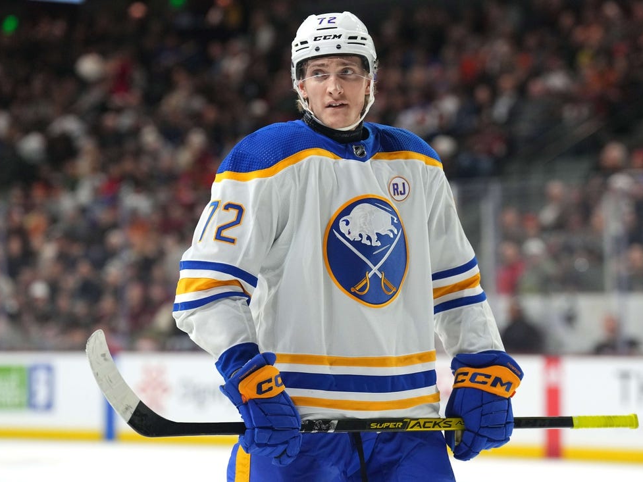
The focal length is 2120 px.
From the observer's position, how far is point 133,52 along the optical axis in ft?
76.0

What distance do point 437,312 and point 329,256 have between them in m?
0.57

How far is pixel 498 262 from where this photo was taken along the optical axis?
12654mm

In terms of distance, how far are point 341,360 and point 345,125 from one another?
492 millimetres

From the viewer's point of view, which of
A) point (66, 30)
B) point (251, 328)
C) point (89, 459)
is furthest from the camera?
point (66, 30)

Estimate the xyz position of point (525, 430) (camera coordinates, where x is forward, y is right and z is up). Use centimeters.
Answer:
(1317, 127, -118)

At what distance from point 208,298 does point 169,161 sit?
1561 cm

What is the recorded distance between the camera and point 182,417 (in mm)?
14080

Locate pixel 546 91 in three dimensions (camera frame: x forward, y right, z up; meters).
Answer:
(18.15, 1.93, 1.29)

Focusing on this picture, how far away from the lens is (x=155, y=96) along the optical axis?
22.2m

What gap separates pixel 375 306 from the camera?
411 centimetres

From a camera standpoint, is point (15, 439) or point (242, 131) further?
point (242, 131)

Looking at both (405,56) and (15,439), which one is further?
(405,56)

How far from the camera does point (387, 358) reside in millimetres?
4121

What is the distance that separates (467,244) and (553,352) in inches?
327

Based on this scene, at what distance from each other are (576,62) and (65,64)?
24.4 ft

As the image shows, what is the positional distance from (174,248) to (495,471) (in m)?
3.29

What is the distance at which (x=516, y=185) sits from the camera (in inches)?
500

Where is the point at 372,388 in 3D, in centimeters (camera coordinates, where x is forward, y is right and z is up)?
(410, 10, -29)

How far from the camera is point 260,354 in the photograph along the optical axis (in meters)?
3.82

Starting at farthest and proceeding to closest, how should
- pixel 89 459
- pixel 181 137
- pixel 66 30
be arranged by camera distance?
pixel 66 30, pixel 181 137, pixel 89 459

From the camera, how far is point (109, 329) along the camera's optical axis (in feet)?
47.5

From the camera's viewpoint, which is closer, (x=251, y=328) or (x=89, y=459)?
(x=251, y=328)
